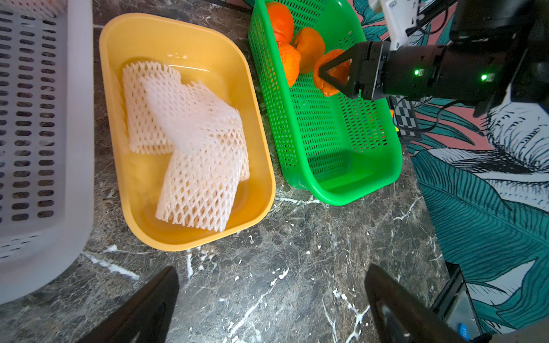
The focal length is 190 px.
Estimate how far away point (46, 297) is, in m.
0.18
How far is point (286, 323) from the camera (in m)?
0.29
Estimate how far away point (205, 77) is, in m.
0.30
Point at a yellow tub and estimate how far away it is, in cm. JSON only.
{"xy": [190, 38], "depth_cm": 25.3}
